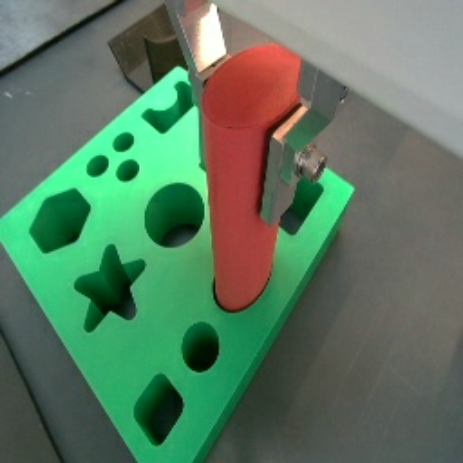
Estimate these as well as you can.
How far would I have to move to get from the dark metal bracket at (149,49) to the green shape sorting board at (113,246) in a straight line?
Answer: about 19.6cm
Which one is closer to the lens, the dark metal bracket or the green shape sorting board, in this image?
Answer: the green shape sorting board
